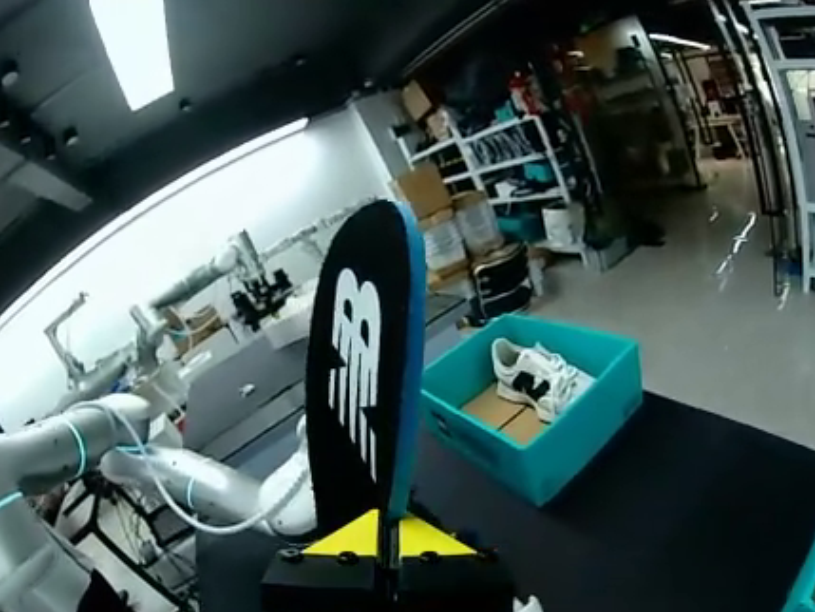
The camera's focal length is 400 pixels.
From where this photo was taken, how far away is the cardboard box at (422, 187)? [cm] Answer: 265.5 cm
